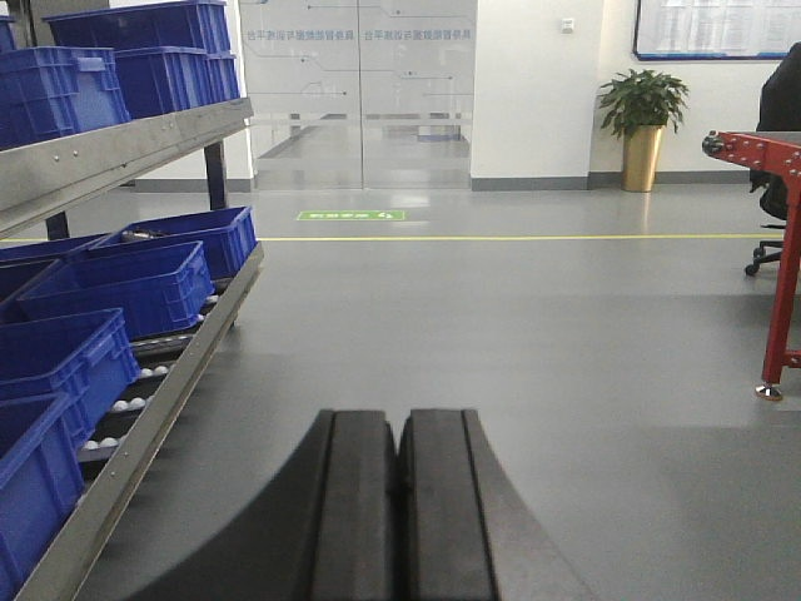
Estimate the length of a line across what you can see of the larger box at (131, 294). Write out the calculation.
Real size ≈ 47.8 cm
Endpoints: (29, 316), (209, 278)
Size in pixels = sqrt((209 - 29)^2 + (316 - 278)^2) = 184 px
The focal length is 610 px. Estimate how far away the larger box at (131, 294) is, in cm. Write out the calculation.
Depth = focal length * real size / size in pixels = 610 * 47.8 / 184 = 158.5 cm
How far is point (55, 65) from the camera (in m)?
1.021
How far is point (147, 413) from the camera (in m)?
1.188
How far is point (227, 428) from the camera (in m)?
1.797
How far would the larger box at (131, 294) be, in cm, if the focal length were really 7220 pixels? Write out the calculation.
Depth = focal length * real size / size in pixels = 7220 * 47.8 / 184 = 1875.6 cm
